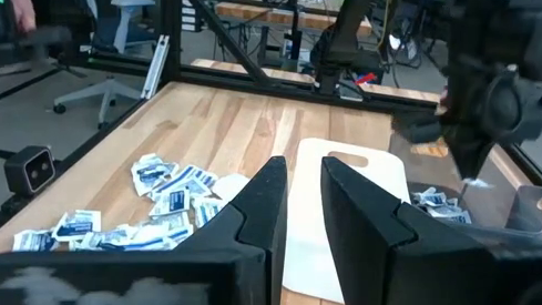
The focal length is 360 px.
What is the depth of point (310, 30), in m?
1.793
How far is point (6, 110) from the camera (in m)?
2.363
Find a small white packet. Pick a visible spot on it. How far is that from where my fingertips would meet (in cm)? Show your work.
Where the fingertips would meet: at (313, 176), depth ~ 10.9 cm
Small white packet: at (78, 223), depth ~ 41.9 cm
Forward = object depth - fingertip depth = 41.9 - 10.9 = 31.0 cm
Right of the fingertips ~ -24.6 cm
Down from the fingertips ~ 11.0 cm
Distance = sqrt(forward**2 + right**2 + down**2) = sqrt(31.0**2 + (-24.6)**2 + 11.0**2) = 41.1 cm
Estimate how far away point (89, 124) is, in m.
2.315
